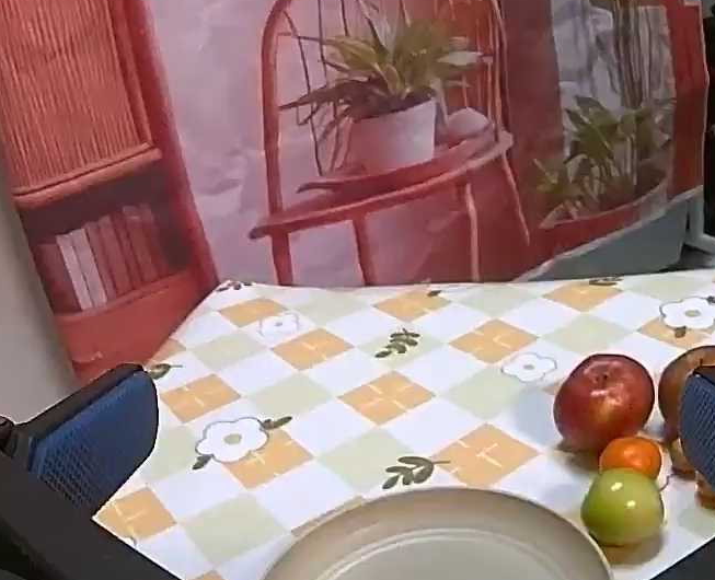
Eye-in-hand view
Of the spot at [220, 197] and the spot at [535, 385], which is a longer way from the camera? the spot at [220, 197]
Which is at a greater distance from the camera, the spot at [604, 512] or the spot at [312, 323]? the spot at [312, 323]
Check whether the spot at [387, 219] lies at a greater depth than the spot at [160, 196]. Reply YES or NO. YES
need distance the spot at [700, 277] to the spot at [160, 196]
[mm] 633 mm
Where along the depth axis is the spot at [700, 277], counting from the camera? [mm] 713 mm
